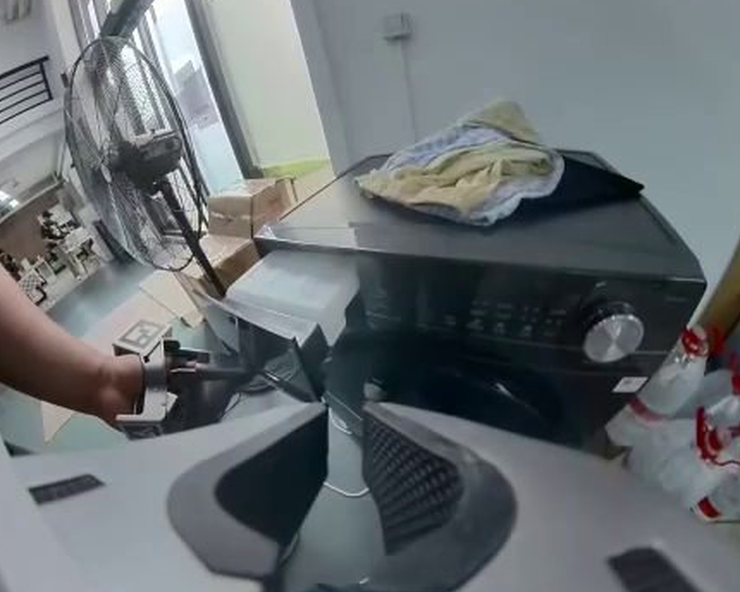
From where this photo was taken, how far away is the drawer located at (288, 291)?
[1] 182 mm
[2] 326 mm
2
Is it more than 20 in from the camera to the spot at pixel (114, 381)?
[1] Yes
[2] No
2
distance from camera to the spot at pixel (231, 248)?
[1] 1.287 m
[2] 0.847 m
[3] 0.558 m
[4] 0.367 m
1
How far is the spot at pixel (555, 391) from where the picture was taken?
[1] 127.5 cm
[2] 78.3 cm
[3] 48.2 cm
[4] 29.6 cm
4
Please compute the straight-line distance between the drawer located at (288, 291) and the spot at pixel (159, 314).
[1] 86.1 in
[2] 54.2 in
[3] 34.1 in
1
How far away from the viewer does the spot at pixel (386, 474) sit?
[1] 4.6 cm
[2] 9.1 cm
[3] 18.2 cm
2
